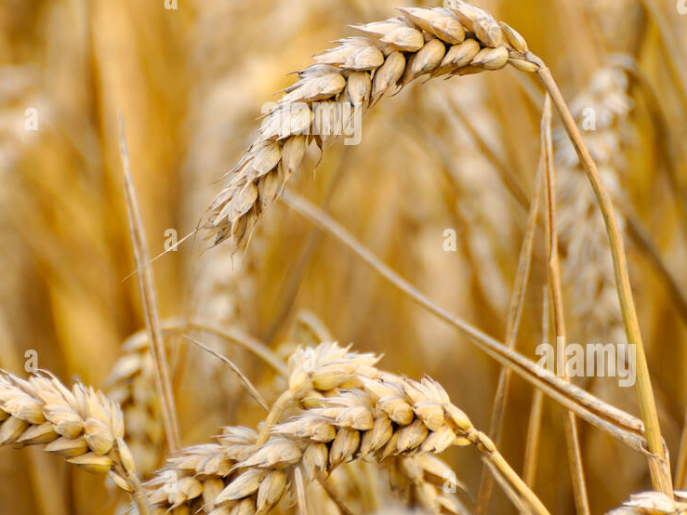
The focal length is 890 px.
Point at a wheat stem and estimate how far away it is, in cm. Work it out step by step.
Position in the image: (625, 292)
Opposite edges: (541, 63), (668, 491)
Apparent span = √((668 − 541)² + (491 − 63)²) = 446 px
Actual span ≈ 9.8 cm
Distance from the camera = focal length × actual span / apparent span = 890 × 9.8 / 446 = 19.6 cm
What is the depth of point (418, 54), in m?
0.19
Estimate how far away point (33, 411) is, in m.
0.19
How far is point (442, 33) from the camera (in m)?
0.19
